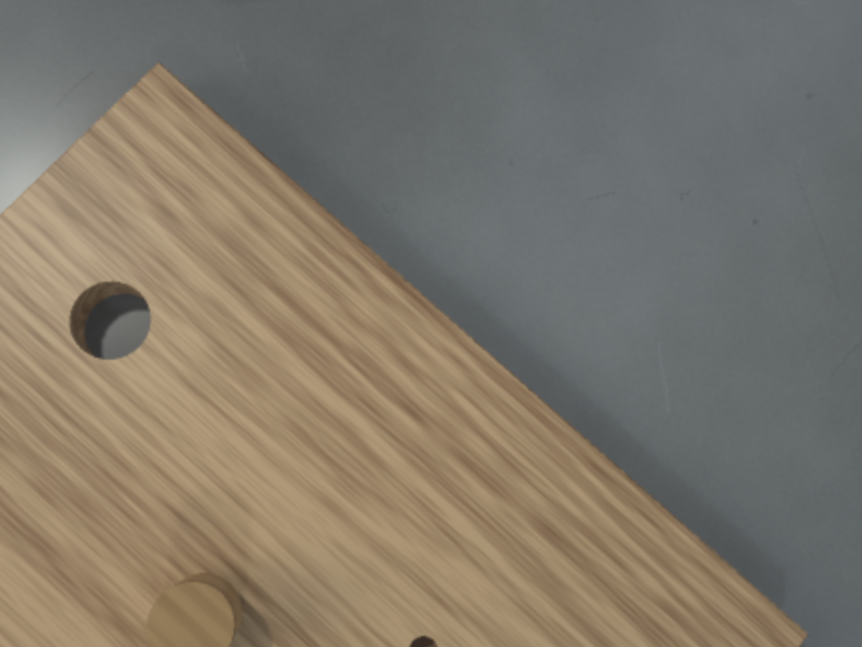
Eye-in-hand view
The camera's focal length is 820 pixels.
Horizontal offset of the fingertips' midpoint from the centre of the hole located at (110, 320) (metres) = 0.065
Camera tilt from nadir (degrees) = 14
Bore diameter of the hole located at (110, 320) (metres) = 0.015
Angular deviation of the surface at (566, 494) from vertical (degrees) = 90
